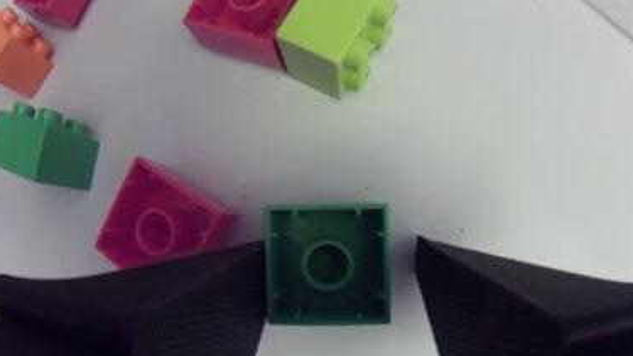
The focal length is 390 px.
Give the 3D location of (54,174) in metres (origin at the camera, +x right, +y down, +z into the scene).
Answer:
(-0.088, 0.001, 0.107)

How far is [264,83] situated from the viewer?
12.6 cm

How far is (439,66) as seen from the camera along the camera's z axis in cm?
12.1

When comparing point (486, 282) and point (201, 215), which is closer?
point (486, 282)

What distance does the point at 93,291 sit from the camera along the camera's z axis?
0.059m

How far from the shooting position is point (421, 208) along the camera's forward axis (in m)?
0.117

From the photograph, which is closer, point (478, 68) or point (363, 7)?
point (363, 7)

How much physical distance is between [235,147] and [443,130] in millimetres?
68

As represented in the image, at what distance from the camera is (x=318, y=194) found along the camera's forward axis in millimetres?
120

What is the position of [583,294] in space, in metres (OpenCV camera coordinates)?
(0.047, 0.022, 0.055)

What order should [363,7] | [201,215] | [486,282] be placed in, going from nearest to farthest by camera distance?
1. [486,282]
2. [363,7]
3. [201,215]

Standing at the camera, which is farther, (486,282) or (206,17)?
(206,17)

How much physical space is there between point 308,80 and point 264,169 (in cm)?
3.2

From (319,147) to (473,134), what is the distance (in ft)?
0.166

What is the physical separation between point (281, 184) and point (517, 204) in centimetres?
7.8

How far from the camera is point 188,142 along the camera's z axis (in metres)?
0.126

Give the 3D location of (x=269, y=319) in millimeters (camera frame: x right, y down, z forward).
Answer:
(-15, 43, 111)

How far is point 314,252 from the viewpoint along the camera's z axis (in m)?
0.116

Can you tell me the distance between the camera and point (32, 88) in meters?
0.132

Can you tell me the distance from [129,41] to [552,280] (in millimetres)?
159

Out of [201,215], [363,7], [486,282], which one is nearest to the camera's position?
[486,282]

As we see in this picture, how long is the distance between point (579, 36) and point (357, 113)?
9.7cm

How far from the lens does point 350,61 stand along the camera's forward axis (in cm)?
9.7
